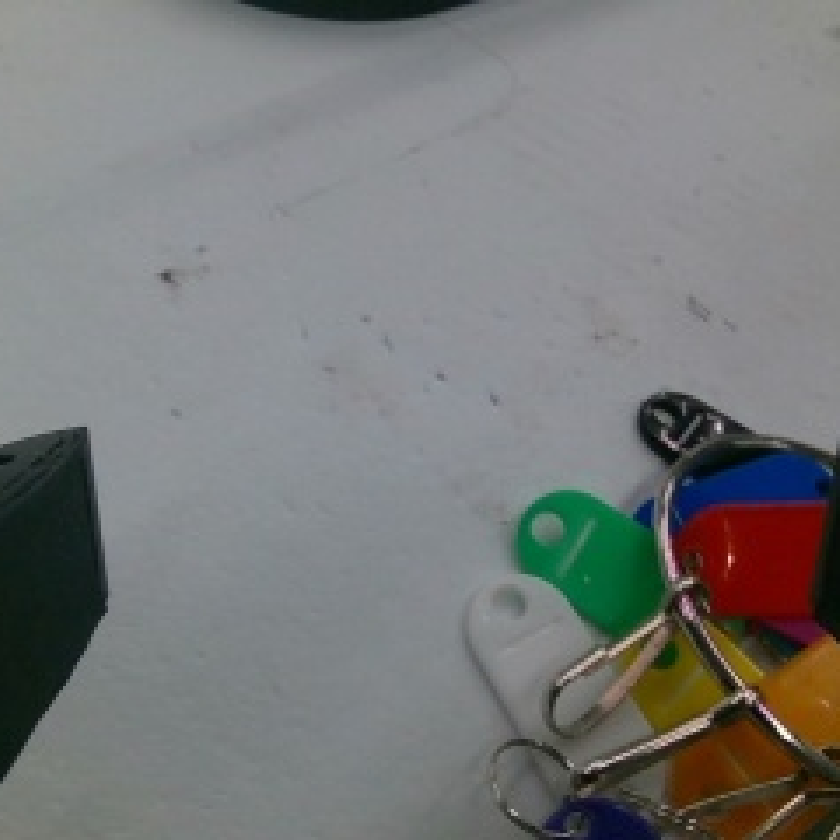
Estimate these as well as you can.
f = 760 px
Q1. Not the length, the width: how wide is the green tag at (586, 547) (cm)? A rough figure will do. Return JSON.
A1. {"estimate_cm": 2}

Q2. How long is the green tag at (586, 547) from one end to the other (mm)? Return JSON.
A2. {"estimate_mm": 32}

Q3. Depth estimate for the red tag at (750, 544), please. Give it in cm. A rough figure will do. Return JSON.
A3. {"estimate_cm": 15}

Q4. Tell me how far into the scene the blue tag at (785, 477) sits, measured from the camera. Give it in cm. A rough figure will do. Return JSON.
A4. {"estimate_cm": 17}

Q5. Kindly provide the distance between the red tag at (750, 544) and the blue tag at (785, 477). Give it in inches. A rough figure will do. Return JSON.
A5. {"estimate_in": 1}

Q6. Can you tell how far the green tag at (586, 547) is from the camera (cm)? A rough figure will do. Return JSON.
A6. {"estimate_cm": 16}

